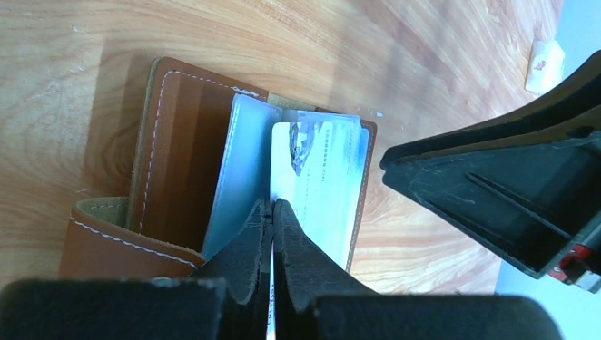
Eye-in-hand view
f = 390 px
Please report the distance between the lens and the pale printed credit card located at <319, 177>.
Close to 17.6 cm.
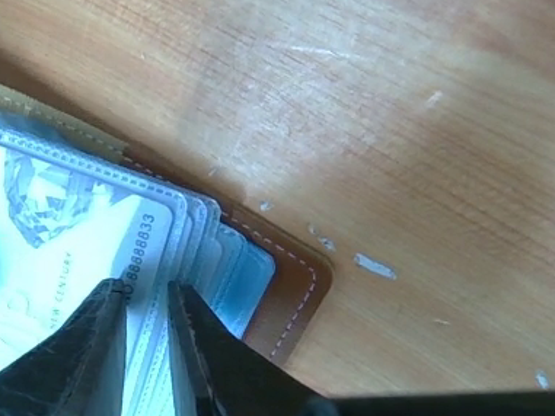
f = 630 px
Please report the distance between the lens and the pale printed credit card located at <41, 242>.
Close to 14.4 cm.
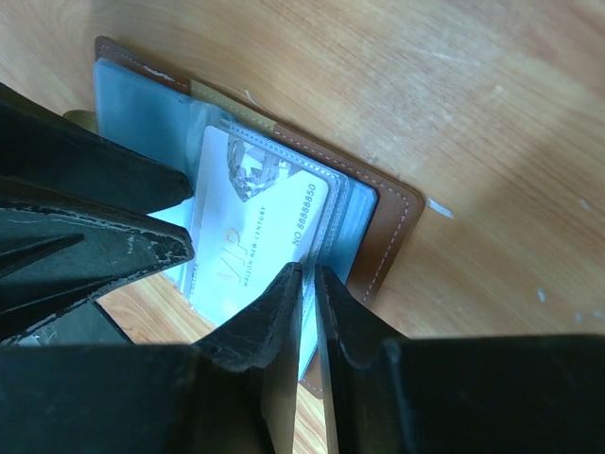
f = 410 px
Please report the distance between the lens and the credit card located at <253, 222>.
Close to 15.7 cm.
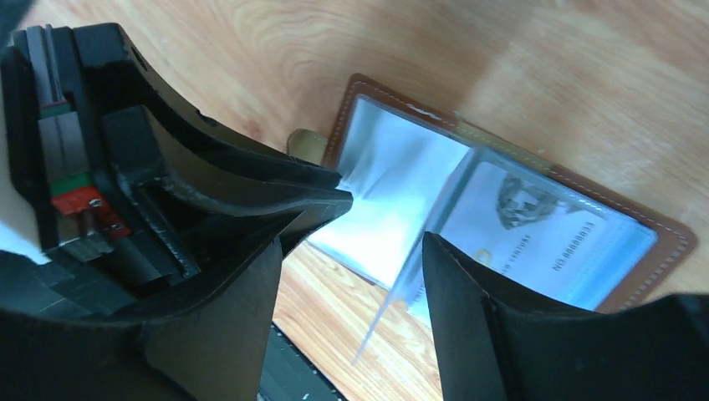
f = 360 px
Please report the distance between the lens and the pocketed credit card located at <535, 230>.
Close to 15.3 cm.
